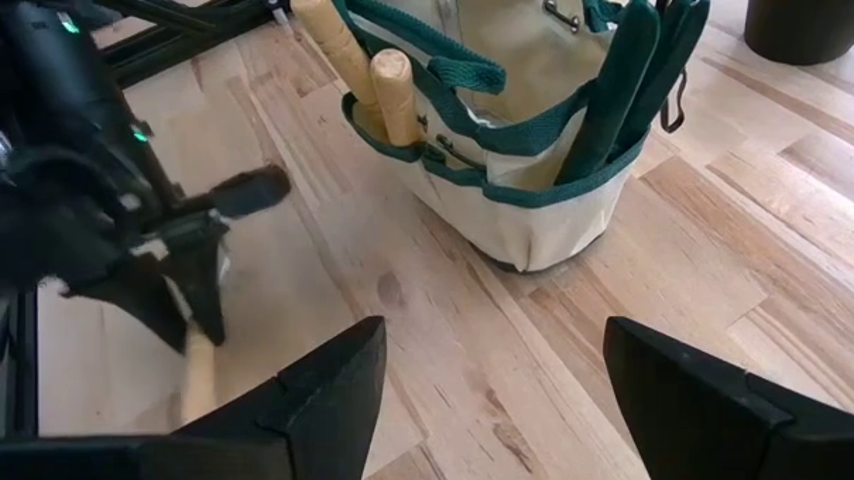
Query: Would the wooden tool handle at pixel [199, 383] have to move rightward in the picture to reach its centre?
Result: yes
Query: Would a person facing the camera need to reach to their left to get the wooden tool handle at pixel [199, 383]?
Result: no
